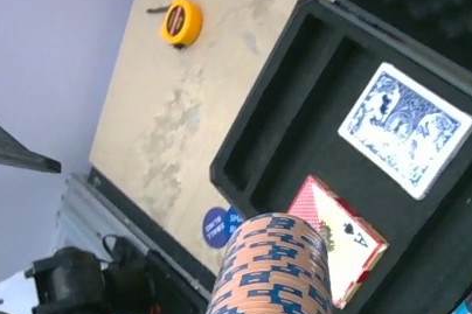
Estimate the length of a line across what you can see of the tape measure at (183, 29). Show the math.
Actual span ≈ 6.2 cm
Opposite edges: (170, 3), (191, 44)
Span in pixels = √((191 - 170)² + (44 - 3)²) = 46 px
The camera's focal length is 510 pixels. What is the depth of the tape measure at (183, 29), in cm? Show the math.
Distance from the camera = focal length · actual span / span in pixels = 510 · 6.2 / 46 = 68.7 cm
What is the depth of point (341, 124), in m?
0.41
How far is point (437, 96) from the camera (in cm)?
35.7
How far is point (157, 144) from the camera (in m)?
0.69
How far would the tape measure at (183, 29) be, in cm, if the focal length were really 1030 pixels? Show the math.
Distance from the camera = focal length · actual span / span in pixels = 1030 · 6.2 / 46 = 138.8 cm
